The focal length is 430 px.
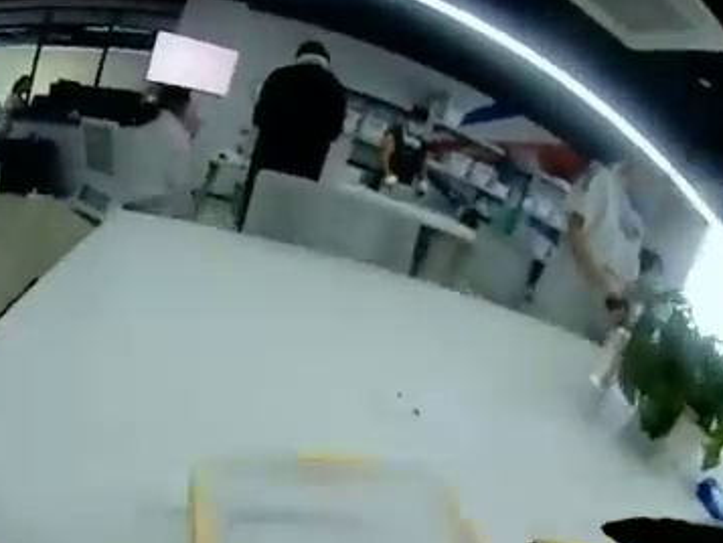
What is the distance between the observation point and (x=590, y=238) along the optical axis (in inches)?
54.43

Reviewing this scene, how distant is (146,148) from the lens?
1905 millimetres

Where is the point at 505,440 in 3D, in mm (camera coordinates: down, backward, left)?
(207, -505, -194)

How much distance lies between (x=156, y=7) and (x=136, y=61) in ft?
2.53

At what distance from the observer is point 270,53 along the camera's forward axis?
4.42m

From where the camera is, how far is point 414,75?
4943 millimetres

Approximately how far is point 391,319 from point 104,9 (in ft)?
18.39

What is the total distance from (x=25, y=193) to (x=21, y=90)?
1.54 metres

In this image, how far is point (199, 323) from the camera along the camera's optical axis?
50.9 cm

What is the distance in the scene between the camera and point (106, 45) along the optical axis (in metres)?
4.10

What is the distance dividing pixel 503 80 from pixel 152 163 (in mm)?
4408

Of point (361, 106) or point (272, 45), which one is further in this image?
point (361, 106)

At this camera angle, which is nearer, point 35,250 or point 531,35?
point 35,250

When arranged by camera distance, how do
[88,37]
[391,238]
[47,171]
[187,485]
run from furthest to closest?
1. [88,37]
2. [47,171]
3. [391,238]
4. [187,485]

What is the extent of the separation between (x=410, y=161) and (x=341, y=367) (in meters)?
3.88

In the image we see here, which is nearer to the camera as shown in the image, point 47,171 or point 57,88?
point 47,171

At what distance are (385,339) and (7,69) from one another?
18.891 ft

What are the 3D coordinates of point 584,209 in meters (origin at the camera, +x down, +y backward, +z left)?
(-0.254, -1.396, -0.808)

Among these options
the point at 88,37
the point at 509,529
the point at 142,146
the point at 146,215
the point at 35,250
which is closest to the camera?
the point at 509,529

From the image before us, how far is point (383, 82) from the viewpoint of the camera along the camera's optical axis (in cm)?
487.5

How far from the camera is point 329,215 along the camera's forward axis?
3.473ft

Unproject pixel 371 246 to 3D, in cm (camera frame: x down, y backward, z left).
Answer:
(-6.6, -111.3, -2.7)

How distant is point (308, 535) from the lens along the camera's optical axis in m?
0.27
